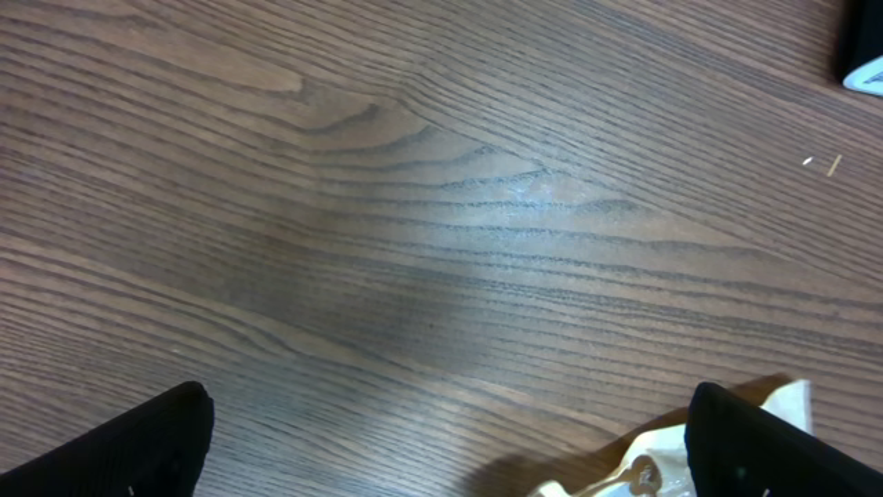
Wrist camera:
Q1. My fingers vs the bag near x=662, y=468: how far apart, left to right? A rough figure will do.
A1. Right: 0.13 m.

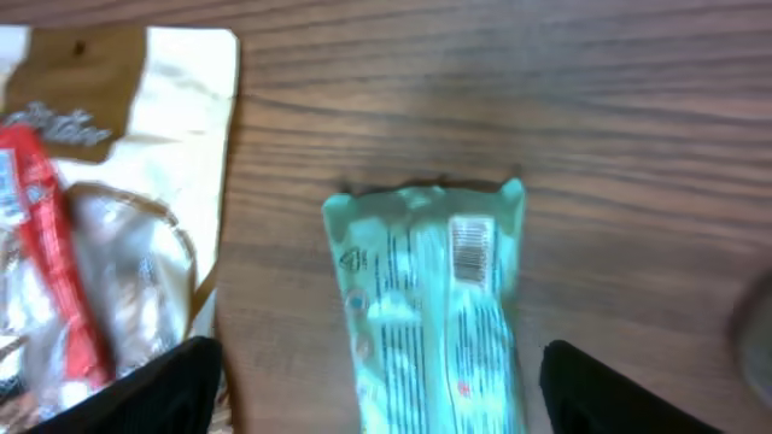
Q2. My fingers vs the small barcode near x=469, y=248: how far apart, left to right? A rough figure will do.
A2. Right: 0.03 m.

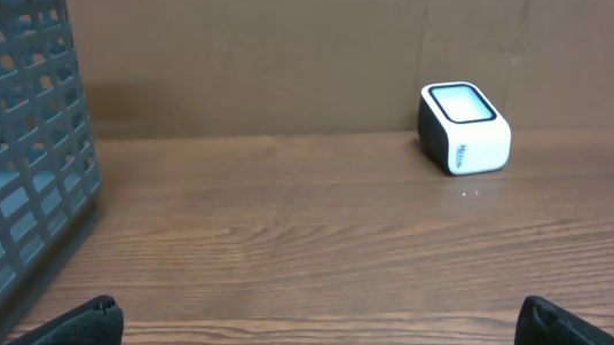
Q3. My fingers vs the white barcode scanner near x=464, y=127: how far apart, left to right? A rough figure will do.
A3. Right: 0.19 m.

